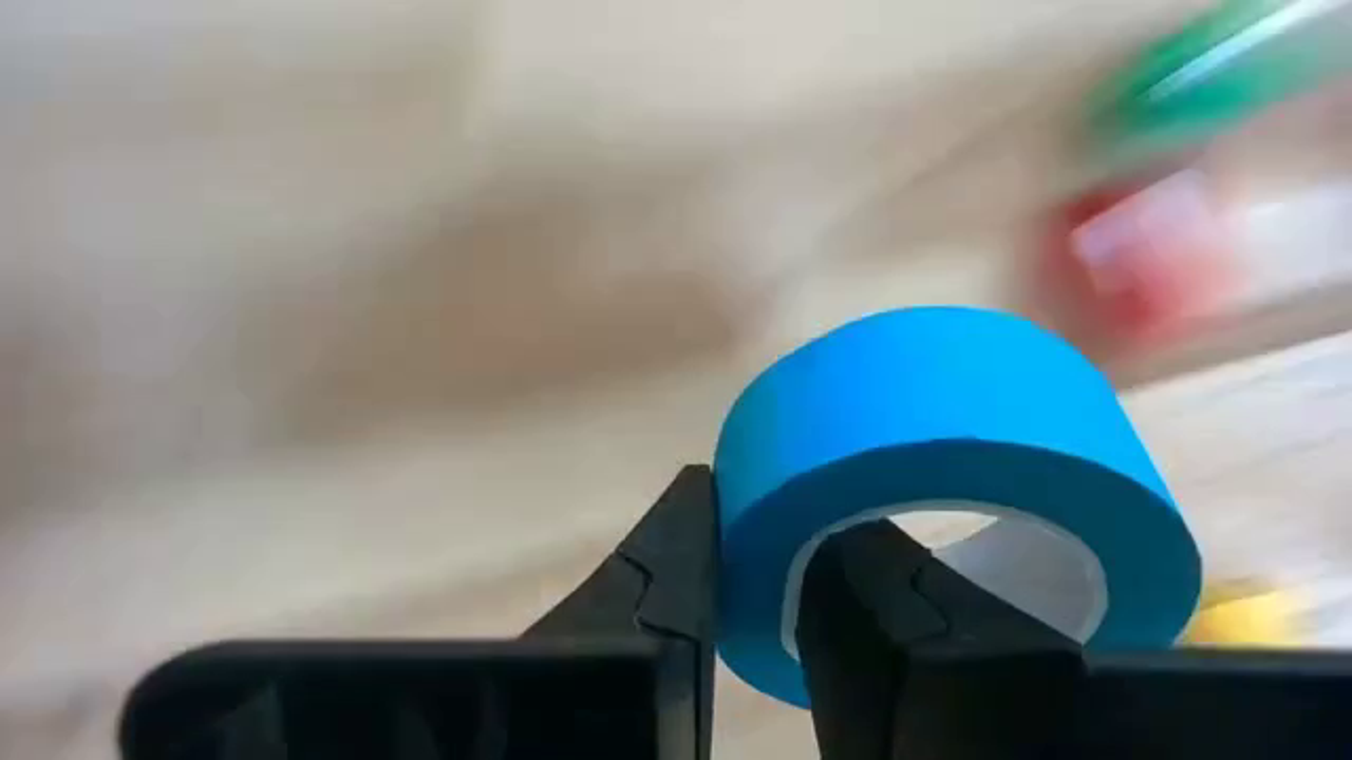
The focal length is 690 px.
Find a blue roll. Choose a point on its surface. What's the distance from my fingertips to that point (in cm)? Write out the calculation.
Where the fingertips would meet: at (744, 505), depth ≈ 11.0 cm
Blue roll: at (941, 408), depth ≈ 6.9 cm
Forward = object depth - fingertip depth = 6.9 - 11.0 = -4.1 cm
Right of the fingertips ≈ 1.6 cm
Down from the fingertips ≈ -1.7 cm
Total distance = √(forward² + right² + down²) = √((-4.1)² + 1.6² + (-1.7)²) = 4.7 cm
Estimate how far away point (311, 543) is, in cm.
13.5
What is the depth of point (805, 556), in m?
0.08
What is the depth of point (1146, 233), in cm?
16.8
